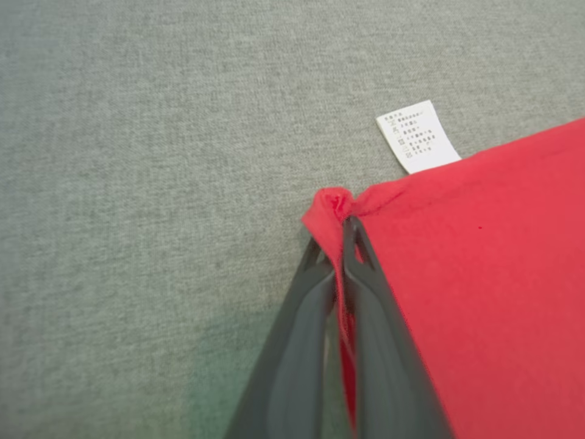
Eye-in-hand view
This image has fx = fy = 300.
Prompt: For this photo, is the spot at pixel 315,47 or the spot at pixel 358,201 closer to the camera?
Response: It looks like the spot at pixel 358,201 is nearer.

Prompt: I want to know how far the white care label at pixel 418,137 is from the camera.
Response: Around 0.118m.

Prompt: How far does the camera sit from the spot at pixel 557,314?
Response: Approximately 0.096m.

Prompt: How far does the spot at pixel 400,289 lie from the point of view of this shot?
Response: I'd say 0.098m.

